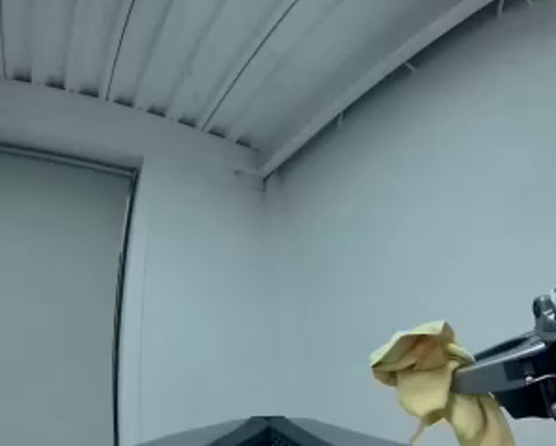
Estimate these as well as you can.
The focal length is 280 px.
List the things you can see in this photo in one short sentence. A yellow cloth, a robotic gripper, pale walls, a ridged ceiling, a framed panel that looks like a door or window, and a dark object at the bottom edge are in view.
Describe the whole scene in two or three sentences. The camera looks up toward the corner of a plain room with pale walls and a ridged ceiling, all with a bluish-grey tint. On the right, a gripper holds a crumpled yellow cloth. A large framed panel is on the left, and the top of a dark object shows at the bottom.
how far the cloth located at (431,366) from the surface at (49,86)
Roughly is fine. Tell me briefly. Best guess: 2.4m.
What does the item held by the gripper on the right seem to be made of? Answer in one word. Fabric
